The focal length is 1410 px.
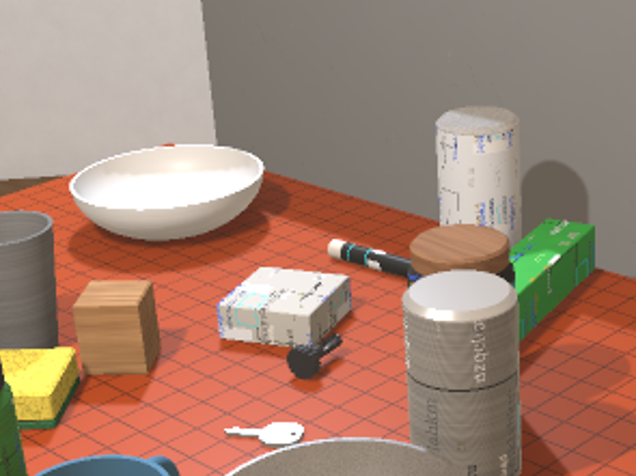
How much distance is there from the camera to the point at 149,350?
1.01m

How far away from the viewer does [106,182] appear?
1313 mm

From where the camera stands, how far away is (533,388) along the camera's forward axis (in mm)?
937

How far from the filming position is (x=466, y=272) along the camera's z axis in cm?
82.2

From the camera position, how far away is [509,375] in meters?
0.80

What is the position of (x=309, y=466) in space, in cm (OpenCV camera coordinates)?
(-0.5, 13.0, 80.1)

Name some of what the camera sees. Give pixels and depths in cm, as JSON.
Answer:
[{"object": "can", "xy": [466, 373], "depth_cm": 78.2}, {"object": "bowl", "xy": [169, 188], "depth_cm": 133.2}]

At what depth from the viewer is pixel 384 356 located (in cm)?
100.0

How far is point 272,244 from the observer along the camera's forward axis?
121.7 centimetres

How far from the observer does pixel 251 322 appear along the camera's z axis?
1031 millimetres
